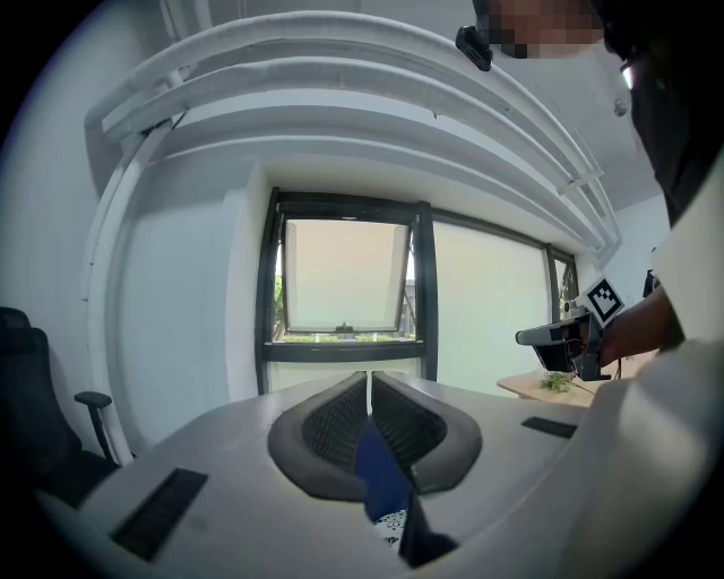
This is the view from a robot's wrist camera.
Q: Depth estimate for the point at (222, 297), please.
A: Around 18.1 inches.
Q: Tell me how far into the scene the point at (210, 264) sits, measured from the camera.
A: Around 18.0 inches.
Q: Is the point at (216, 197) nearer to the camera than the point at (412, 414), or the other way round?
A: The point at (412, 414).
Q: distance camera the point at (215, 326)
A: Around 17.5 inches.
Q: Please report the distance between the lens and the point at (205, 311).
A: Around 17.3 inches.
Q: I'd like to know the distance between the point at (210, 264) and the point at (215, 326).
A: Around 8.2 inches.
